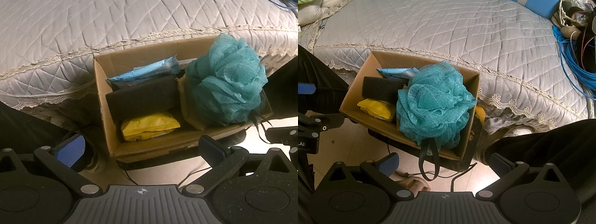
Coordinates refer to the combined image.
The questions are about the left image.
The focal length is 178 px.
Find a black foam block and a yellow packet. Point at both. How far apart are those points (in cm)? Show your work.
Black foam block: at (143, 98), depth ≈ 25.2 cm
Yellow packet: at (148, 126), depth ≈ 25.5 cm
Difference in the image plane ≈ 4.1 cm
Depth difference = 25.5 - 25.2 = 0.3 cm
Straight-line distance = √(difference in the image plane² + depth difference²) = √(4.1² + 0.3²) = 4.1 cm
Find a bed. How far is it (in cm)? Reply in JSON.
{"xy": [119, 2], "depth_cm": 35.1}
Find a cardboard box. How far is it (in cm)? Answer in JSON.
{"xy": [105, 103], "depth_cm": 24.8}
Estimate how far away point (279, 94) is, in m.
0.302
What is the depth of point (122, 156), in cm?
21.0
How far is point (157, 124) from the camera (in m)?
0.256
